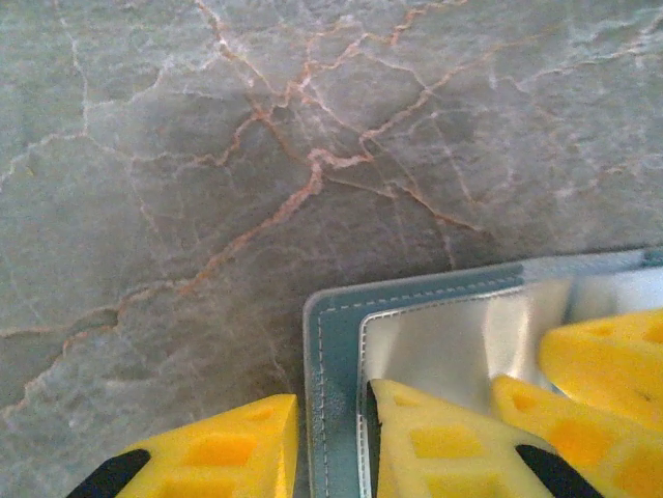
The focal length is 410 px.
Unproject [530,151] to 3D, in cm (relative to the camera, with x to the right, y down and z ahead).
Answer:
(5.2, -2.5, 10.2)

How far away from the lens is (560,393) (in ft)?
0.377

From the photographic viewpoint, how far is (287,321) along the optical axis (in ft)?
0.318

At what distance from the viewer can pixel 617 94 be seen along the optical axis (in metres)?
0.104

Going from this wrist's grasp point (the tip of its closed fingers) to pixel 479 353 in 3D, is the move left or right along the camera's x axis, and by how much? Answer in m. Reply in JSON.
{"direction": "right", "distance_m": 0.040}

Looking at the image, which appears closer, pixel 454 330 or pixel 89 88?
pixel 89 88

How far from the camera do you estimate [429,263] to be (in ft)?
0.336

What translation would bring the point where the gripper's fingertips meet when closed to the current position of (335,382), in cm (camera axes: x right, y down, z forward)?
(0.1, -0.1, 0.9)

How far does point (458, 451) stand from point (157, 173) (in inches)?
3.06

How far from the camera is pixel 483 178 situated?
0.101 meters

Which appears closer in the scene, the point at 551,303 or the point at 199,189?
the point at 199,189

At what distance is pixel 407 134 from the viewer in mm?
93

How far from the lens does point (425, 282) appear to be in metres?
0.103

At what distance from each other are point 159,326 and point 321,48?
69 millimetres

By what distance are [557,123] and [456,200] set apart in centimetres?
3.3

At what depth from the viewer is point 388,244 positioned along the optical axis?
0.099 meters

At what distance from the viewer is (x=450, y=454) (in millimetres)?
72

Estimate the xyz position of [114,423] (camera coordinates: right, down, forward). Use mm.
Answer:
(-49, 40, 93)

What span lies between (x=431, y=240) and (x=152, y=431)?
8.1cm

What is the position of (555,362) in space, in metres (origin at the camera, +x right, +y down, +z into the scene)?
(0.063, 0.031, 0.111)

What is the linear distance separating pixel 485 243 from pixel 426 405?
0.048 meters

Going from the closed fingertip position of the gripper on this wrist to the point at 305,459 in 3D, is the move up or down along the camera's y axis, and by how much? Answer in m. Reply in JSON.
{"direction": "down", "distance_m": 0.021}

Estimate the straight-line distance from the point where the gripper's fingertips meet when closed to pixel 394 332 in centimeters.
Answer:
2.3

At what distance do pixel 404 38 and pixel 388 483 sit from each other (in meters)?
0.086

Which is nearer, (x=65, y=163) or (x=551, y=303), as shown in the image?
(x=65, y=163)
